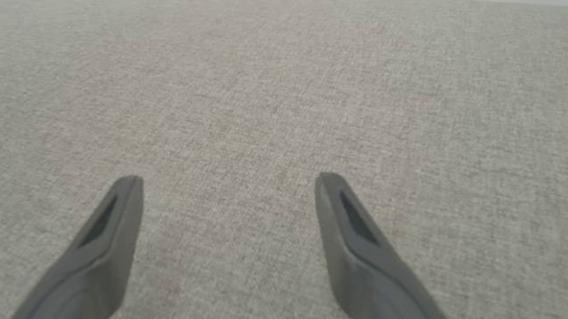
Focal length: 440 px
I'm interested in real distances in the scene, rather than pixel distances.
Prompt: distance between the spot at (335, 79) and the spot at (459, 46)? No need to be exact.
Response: around 7 centimeters

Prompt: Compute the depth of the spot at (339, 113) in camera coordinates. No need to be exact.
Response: around 15 centimeters

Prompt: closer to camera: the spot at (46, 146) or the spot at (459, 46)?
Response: the spot at (46, 146)

